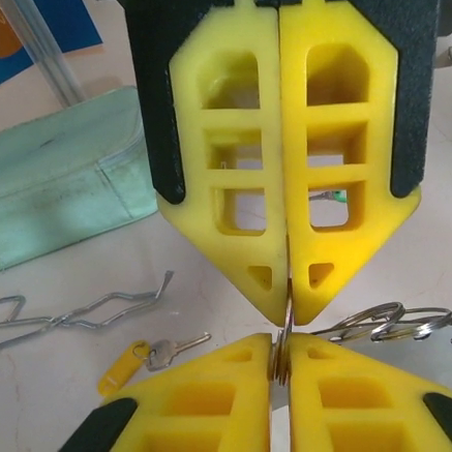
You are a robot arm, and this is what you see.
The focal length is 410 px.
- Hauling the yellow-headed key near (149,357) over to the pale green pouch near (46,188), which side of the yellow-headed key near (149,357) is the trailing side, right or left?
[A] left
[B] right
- [B] right
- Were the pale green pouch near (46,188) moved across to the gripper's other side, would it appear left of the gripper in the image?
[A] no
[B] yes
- [A] no
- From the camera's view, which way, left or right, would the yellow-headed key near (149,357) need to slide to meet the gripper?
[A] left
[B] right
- [B] right
